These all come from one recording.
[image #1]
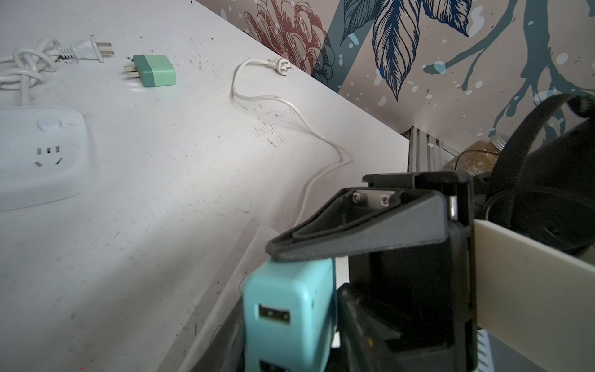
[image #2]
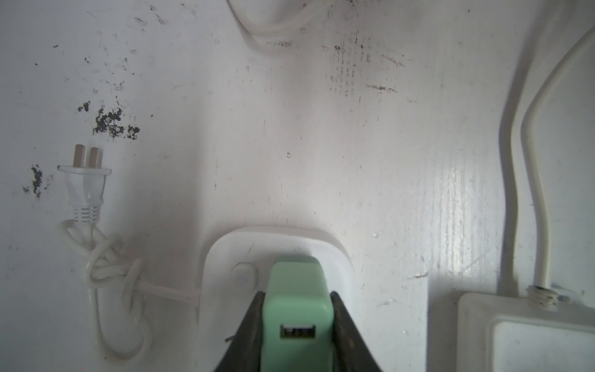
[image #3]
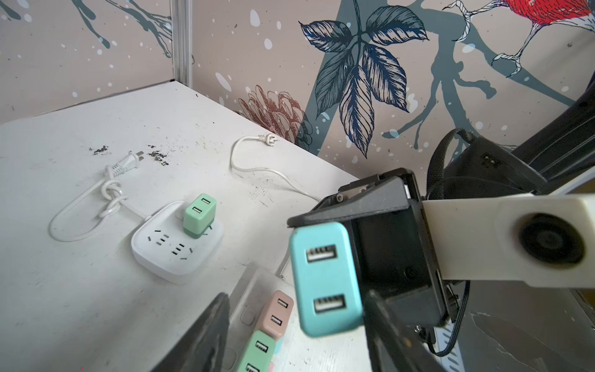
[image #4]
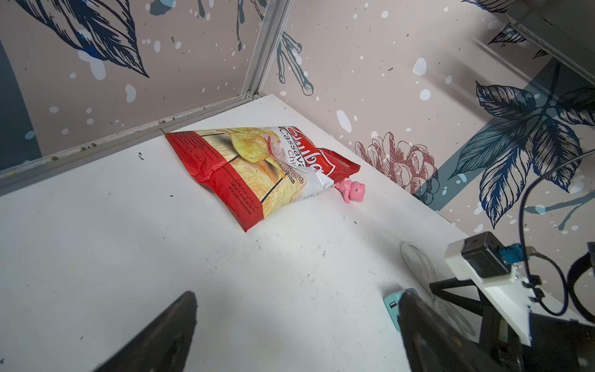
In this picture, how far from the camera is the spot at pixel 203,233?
Approx. 236 mm.

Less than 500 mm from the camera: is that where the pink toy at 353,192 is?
Yes.

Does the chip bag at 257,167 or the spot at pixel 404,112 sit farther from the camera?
The spot at pixel 404,112.

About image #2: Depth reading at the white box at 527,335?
Approx. 108 mm.

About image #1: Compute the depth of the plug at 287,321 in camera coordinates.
Approx. 69 mm.

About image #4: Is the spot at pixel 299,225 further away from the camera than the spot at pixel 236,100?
No.

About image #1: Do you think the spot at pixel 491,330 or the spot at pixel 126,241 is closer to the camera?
The spot at pixel 491,330.

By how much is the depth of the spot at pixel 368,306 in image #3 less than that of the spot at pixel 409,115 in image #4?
446 mm.

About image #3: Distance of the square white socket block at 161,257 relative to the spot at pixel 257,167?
Approx. 274 mm.

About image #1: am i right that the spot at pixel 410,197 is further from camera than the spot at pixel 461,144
No.

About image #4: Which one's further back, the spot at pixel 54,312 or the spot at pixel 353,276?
The spot at pixel 353,276.

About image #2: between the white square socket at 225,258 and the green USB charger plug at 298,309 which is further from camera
The white square socket.

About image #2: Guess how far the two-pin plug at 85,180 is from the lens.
Approx. 187 mm.

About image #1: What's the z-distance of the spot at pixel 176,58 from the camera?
Approx. 379 mm.

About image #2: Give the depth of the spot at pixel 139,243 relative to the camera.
Approx. 176 mm.

